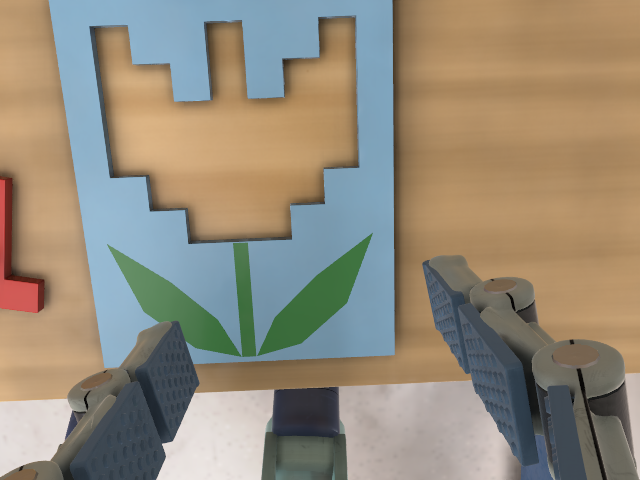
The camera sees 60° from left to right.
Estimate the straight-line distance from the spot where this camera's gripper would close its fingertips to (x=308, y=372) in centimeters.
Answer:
34.4

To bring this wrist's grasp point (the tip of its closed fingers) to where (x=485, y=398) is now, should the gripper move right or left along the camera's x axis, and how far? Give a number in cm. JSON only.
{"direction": "right", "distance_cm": 4.4}

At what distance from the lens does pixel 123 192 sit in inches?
17.20

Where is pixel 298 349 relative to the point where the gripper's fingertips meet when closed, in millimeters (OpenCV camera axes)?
(-15, 61, 306)

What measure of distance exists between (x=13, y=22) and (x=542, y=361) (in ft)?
1.51

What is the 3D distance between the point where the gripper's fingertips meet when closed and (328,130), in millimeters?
294

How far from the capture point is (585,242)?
1.554 ft

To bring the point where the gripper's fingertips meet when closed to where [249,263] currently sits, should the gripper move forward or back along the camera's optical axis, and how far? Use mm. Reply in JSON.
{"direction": "forward", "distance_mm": 286}

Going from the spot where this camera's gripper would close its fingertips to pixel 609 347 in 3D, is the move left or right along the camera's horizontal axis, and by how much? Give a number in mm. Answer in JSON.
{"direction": "right", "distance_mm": 58}

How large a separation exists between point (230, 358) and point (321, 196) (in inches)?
6.29

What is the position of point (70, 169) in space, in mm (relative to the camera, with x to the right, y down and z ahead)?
(-203, -57, 450)

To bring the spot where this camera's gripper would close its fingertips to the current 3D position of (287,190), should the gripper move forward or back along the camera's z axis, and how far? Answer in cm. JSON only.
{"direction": "forward", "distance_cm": 28.0}

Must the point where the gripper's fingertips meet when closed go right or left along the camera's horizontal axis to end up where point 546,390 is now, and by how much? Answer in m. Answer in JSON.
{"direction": "right", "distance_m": 0.046}

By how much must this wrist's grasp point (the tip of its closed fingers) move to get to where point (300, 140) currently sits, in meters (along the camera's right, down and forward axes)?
(-0.012, -0.111, 0.271)

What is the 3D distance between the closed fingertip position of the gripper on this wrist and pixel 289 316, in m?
0.30

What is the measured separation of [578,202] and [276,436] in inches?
17.14

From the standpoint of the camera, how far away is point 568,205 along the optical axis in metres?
0.47

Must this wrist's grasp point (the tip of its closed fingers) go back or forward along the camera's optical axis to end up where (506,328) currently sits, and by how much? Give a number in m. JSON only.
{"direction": "back", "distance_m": 0.045}

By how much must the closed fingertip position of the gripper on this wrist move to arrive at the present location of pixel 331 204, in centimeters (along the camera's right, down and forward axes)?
(1.3, -6.1, 27.5)

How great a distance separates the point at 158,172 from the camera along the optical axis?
1.451 feet
